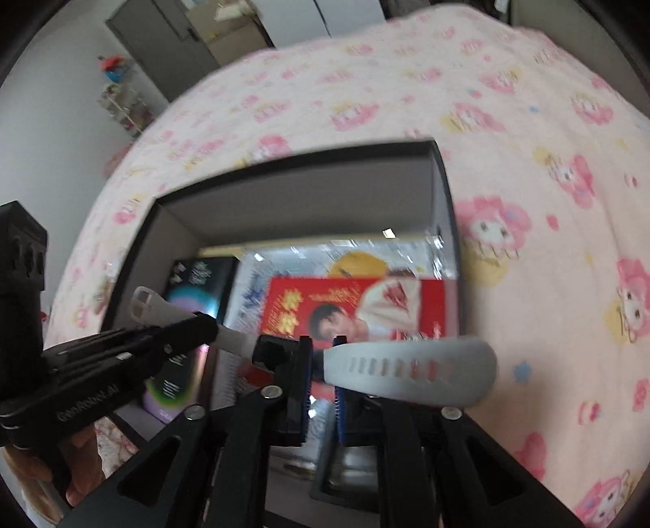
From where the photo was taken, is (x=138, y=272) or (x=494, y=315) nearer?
(x=494, y=315)

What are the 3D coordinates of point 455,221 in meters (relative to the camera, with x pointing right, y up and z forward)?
(0.070, 0.029, 0.114)

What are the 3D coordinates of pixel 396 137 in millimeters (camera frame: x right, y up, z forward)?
(100, 185, 283)

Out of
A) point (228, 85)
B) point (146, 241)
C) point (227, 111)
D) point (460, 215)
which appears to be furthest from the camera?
point (228, 85)

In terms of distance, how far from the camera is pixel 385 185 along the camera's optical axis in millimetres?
184

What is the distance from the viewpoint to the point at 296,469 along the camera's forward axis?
0.141 metres

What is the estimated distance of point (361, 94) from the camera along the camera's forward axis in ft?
1.193

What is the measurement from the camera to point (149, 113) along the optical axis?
5.364 ft

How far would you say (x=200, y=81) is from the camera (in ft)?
5.709

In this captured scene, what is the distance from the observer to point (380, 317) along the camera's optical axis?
0.542 ft

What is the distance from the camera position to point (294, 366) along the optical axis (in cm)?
9.5

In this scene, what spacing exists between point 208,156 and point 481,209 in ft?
1.604

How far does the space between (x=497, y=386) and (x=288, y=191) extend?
0.231 m

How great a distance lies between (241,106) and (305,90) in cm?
19.0

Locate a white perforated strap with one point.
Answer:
(406, 366)

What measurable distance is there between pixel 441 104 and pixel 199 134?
0.571m

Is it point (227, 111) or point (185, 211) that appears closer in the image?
point (185, 211)

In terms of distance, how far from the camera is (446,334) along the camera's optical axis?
0.143 meters
